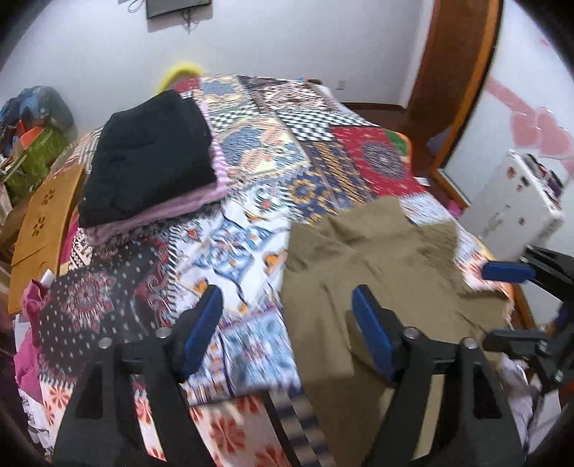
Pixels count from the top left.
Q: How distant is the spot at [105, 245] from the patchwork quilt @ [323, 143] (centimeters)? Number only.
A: 45.5
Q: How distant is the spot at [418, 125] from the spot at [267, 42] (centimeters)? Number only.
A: 163.6
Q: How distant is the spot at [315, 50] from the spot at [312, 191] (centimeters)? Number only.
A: 159.9
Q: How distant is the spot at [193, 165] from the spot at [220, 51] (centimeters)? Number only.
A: 135.9
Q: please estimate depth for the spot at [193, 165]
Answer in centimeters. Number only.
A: 28.5
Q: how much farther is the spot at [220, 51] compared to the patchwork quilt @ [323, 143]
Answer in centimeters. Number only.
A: 63.7
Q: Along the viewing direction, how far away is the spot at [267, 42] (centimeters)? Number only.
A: 109.6
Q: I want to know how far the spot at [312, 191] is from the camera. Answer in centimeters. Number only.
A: 33.5
